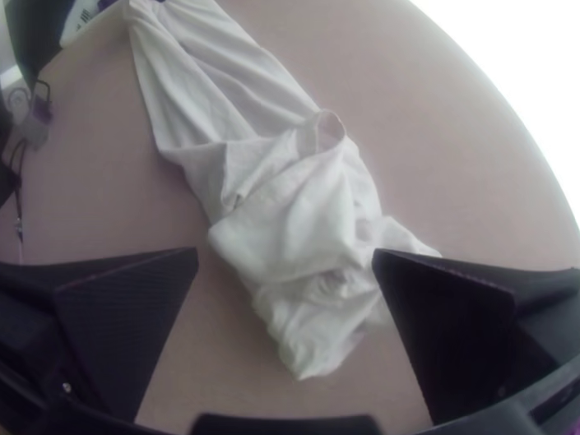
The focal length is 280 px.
Question: How far from the surface at [234, 247] is the surface at [387, 100]? I need it in m. Digits only.
Answer: 0.218

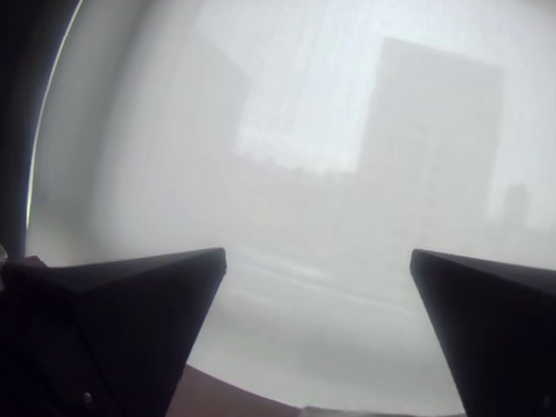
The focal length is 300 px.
Question: How far from the surface at [333, 220] is the surface at [82, 51]? I need it in m. Digits only.
Answer: 1.071

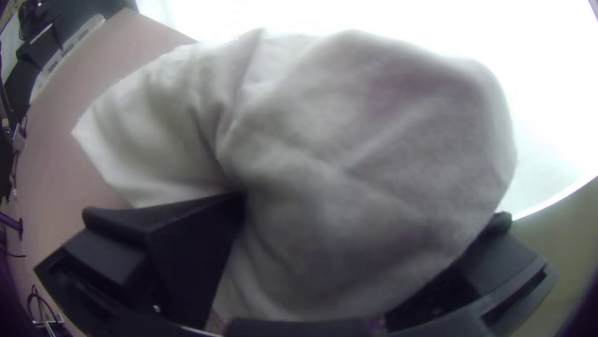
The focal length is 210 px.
Question: How far from the surface at [128, 55] is the surface at [139, 34]? I need it in m. Digits only.
Answer: 0.095

